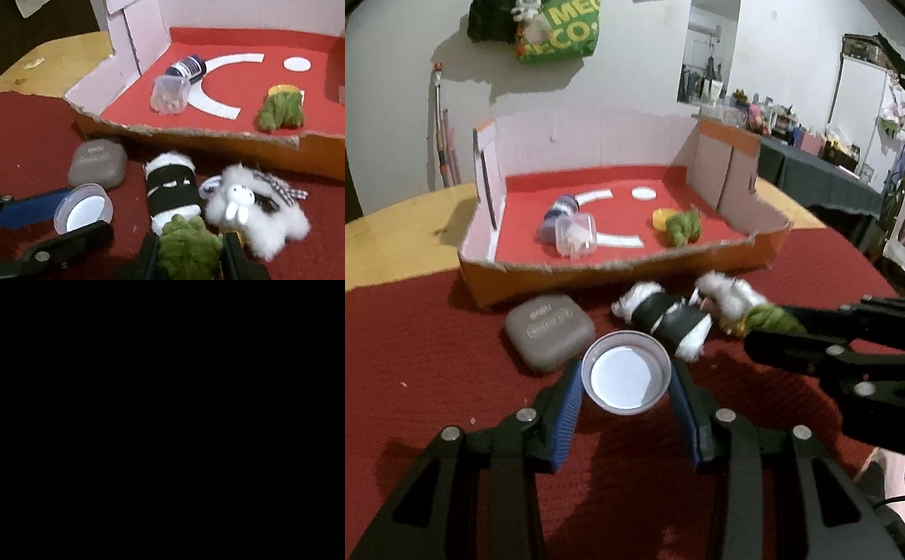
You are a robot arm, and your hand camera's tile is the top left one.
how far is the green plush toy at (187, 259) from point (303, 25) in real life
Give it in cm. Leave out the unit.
30.3
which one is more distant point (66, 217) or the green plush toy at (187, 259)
point (66, 217)
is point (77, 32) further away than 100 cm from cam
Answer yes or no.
yes
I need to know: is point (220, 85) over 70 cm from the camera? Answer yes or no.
no
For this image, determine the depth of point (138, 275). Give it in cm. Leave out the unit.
8.4
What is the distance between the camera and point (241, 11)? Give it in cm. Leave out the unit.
31.0
